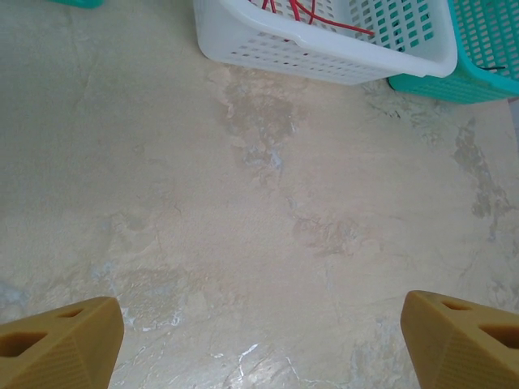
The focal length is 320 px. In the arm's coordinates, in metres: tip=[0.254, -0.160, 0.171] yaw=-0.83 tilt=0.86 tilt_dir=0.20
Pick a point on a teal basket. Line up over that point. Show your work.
Teal basket: at (485, 76)
Where the gripper would land: (144, 287)
Error right in the image ≈ 0.301 m
Error up in the image ≈ 0.214 m
Image right, in the arm's axes = (cos(yaw), sin(yaw)) = (cos(-0.83), sin(-0.83)) = (0.675, -0.738)
Image up, in the arm's axes = (-sin(yaw), cos(yaw)) = (0.738, 0.675)
Move = error right × image right + error up × image up = 0.301 × (0.675, -0.738) + 0.214 × (0.738, 0.675) = (0.361, -0.078) m
New position = tip + move = (0.254, -0.160) + (0.361, -0.078) = (0.615, -0.238) m
Length of the move = √(0.361² + (-0.078)²) = 0.369 m
Already lined up (within 0.02 m)? 0.369 ≥ 0.02, so no
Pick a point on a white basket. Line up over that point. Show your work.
White basket: at (238, 32)
Where the gripper would land: (144, 287)
Error right in the image ≈ 0.031 m
Error up in the image ≈ 0.175 m
Image right, in the arm's axes = (cos(yaw), sin(yaw)) = (cos(-0.83), sin(-0.83)) = (0.675, -0.738)
Image up, in the arm's axes = (-sin(yaw), cos(yaw)) = (0.738, 0.675)
Move = error right × image right + error up × image up = 0.031 × (0.675, -0.738) + 0.175 × (0.738, 0.675) = (0.150, 0.095) m
New position = tip + move = (0.254, -0.160) + (0.150, 0.095) = (0.404, -0.065) m
Length of the move = √(0.150² + 0.095²) = 0.178 m
Already lined up (within 0.02 m)? 0.178 ≥ 0.02, so no
